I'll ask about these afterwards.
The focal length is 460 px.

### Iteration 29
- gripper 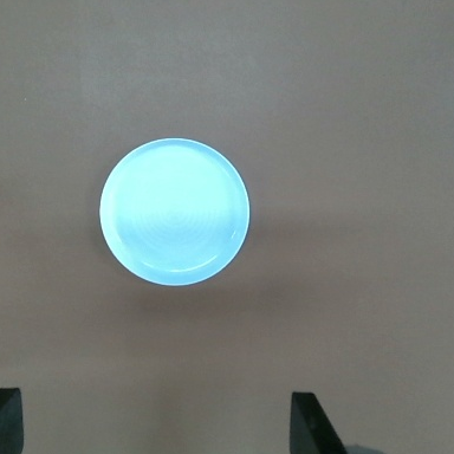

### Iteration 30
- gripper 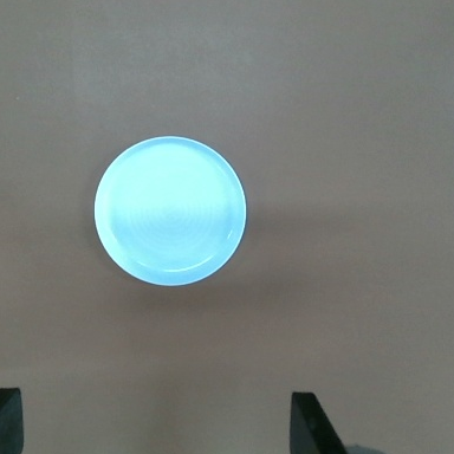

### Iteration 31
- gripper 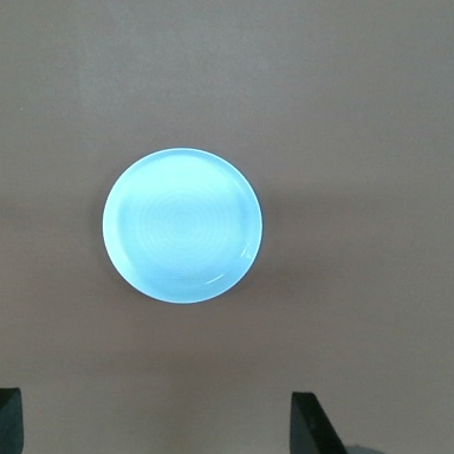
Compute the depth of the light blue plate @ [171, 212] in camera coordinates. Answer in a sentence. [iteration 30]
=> The picture puts the light blue plate @ [171, 212] at a depth of 572 mm.

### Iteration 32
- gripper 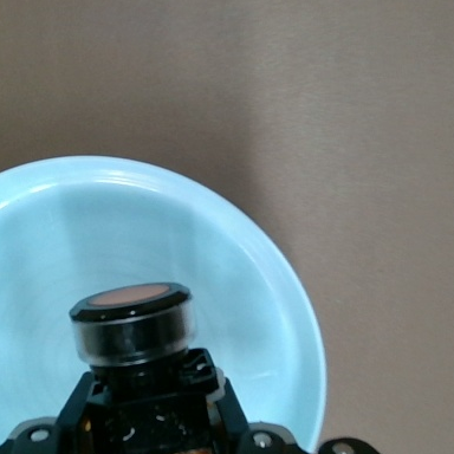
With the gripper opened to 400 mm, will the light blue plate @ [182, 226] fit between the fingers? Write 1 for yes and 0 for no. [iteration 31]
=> 1
